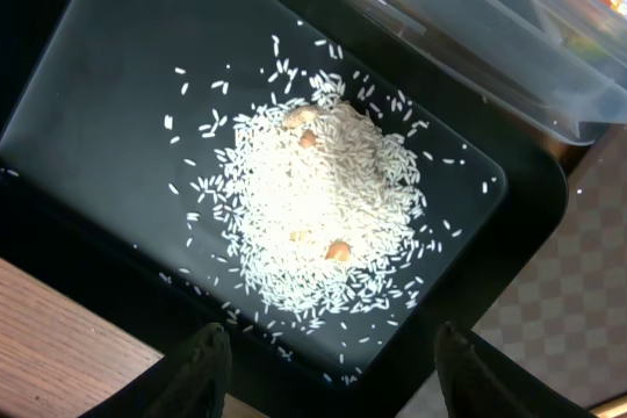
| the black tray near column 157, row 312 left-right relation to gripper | Left |
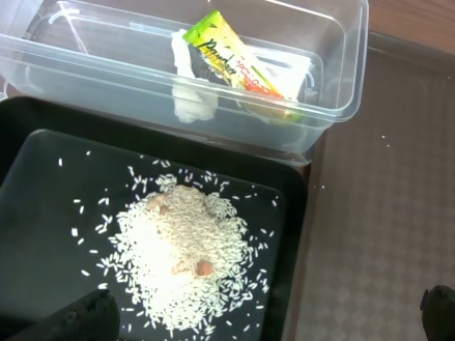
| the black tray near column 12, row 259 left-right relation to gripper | Left |
